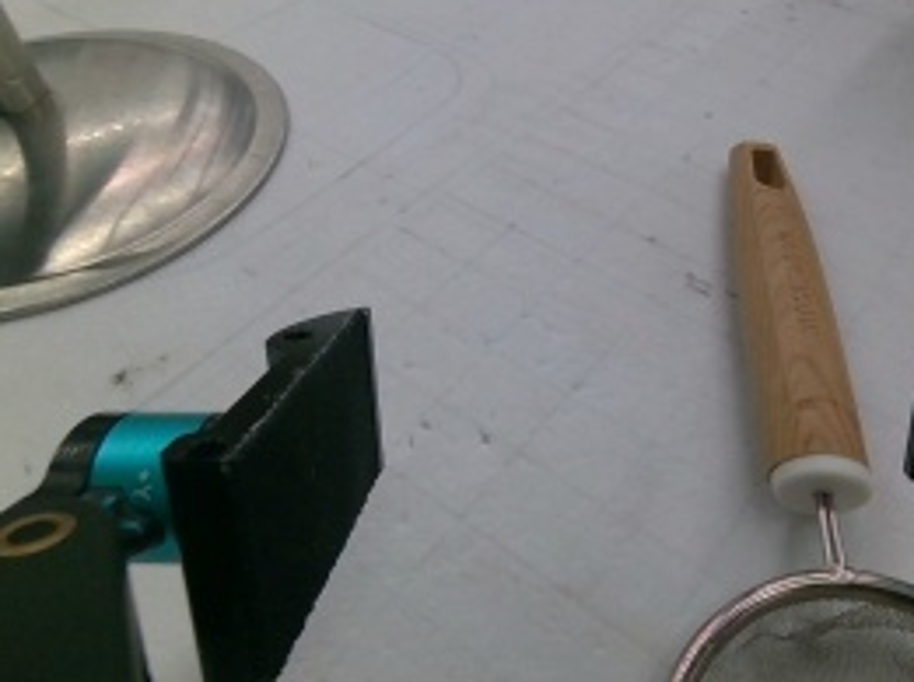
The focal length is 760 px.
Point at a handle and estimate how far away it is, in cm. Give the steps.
Pixel: (796, 351)
Opposite edges: (746, 336), (836, 318)
Apparent size = √((836 − 746)² + (336 − 318)²) = 92 px
Actual size ≈ 2.1 cm
Distance from the camera = focal length × actual size ÷ apparent size = 760 × 2.1 ÷ 92 = 17.3 cm
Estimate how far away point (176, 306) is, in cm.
19.7
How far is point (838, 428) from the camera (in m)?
0.155
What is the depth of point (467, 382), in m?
0.184
